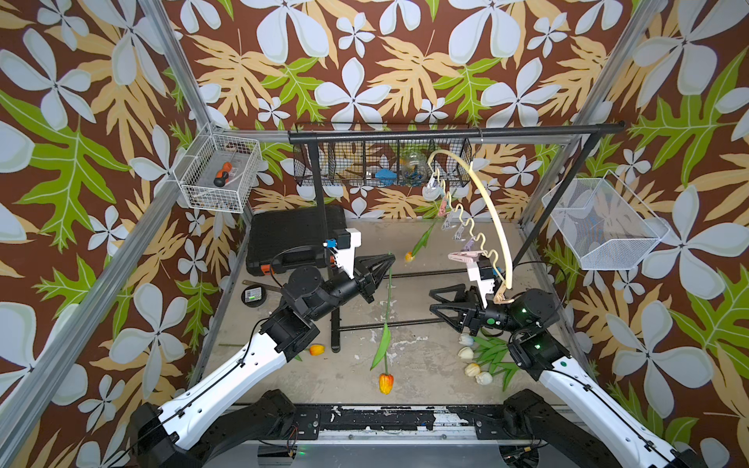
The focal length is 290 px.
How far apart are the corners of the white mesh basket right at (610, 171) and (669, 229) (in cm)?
23.9
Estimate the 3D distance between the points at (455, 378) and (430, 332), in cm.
15.0
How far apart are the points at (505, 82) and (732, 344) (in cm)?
78.5
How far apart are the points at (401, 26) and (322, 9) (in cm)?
20.2
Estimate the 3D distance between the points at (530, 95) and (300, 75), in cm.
68.5
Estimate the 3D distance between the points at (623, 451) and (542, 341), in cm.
18.7
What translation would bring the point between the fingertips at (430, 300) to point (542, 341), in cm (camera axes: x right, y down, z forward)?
21.1, 7.0, -5.3
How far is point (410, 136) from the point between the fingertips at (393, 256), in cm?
23.8
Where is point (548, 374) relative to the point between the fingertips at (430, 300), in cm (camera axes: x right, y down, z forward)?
19.4, 11.5, -9.9
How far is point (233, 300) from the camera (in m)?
1.000
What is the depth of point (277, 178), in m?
1.100
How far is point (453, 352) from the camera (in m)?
0.879
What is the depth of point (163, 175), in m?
0.751
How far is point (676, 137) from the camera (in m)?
0.632
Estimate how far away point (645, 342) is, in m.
0.703
